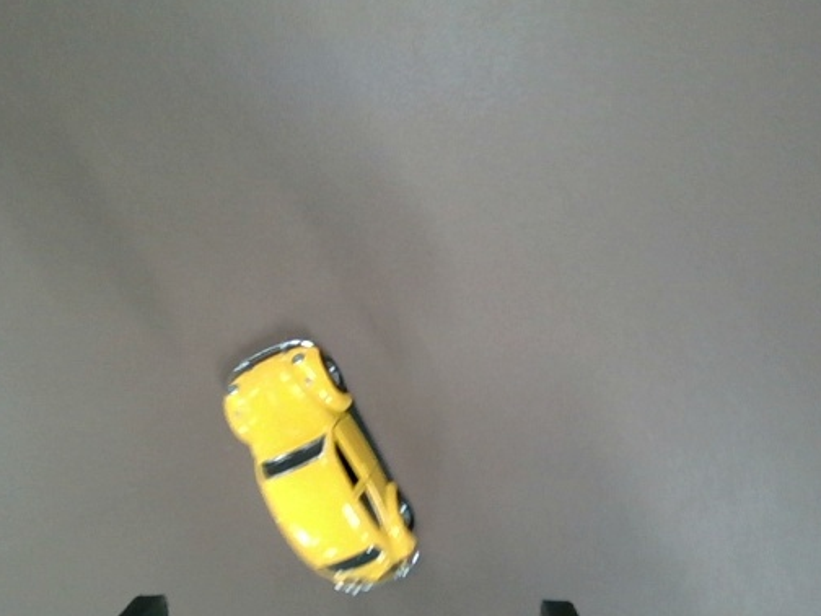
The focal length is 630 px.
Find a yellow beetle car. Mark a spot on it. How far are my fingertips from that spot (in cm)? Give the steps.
Where the fingertips would meet: at (360, 613), depth ~ 16.4 cm
Yellow beetle car: at (341, 512), depth ~ 24.2 cm
Forward = object depth - fingertip depth = 24.2 - 16.4 = 7.8 cm
Right of the fingertips ~ -1.2 cm
Down from the fingertips ~ -1.0 cm
Total distance = sqrt(forward**2 + right**2 + down**2) = sqrt(7.8**2 + (-1.2)**2 + (-1.0)**2) = 8.0 cm
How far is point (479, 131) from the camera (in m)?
0.231
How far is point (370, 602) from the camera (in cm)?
28.9
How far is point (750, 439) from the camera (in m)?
0.249
